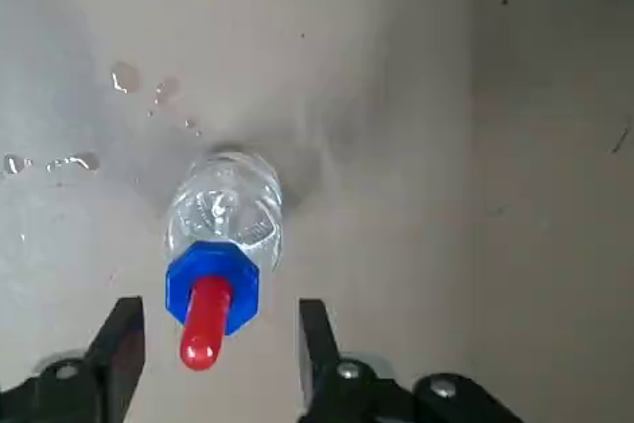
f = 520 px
Width-wise, the red dropper bulb comes in at 1.4 cm.
